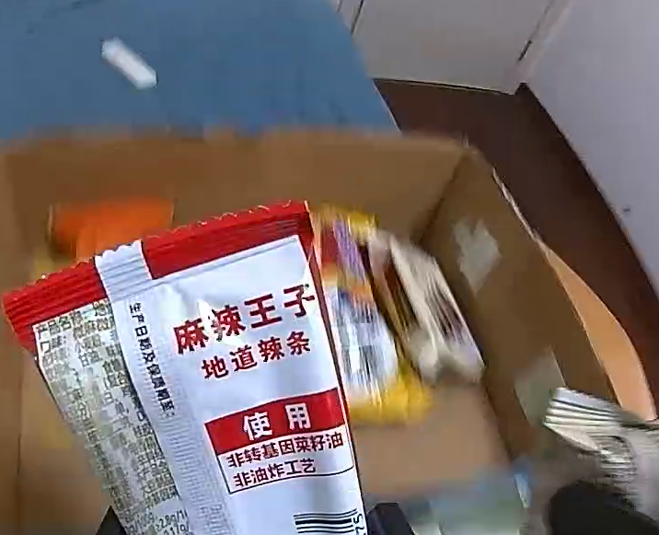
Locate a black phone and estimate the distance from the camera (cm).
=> no black phone in view
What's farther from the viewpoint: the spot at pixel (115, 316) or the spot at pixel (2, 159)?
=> the spot at pixel (2, 159)
